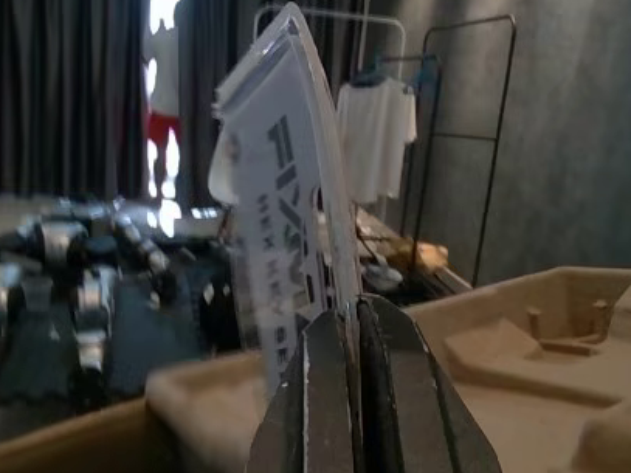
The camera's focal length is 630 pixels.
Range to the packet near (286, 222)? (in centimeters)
13.9 centimeters.

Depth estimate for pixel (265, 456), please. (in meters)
0.077 meters.

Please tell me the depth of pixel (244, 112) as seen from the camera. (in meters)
0.157 meters.

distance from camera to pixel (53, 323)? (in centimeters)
122.8 centimeters.

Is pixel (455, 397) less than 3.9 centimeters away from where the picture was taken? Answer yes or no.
No.

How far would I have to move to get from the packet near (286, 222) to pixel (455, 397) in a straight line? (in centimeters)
6.8 centimeters.

